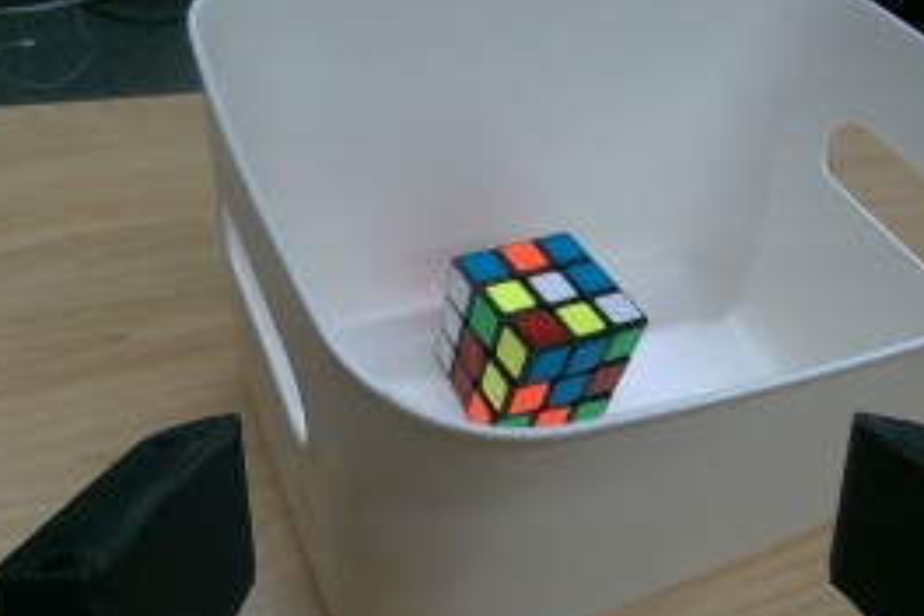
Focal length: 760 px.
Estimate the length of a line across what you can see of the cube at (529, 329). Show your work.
Real span ≈ 7.9 cm
Edges: (442, 329), (642, 329)
Span in the image = 642 − 442 = 200 px
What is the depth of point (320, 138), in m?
0.265
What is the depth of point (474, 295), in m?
0.282
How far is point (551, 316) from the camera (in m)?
0.276
